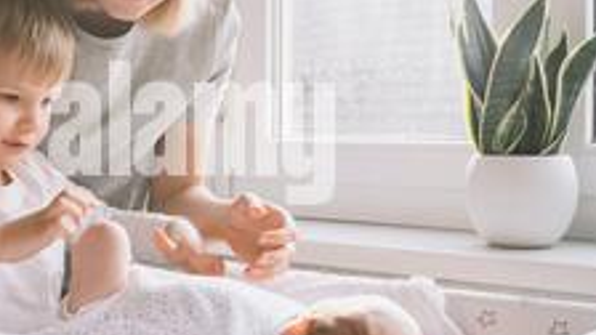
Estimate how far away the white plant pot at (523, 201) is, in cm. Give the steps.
Opposite edges: (466, 199), (579, 199)
Real span: about 12.9 cm
Span in the image = 579 - 466 = 113 px
Focal length: about 960 px
Distance from the camera = focal length * real span / span in the image = 960 * 12.9 / 113 = 109.6 cm
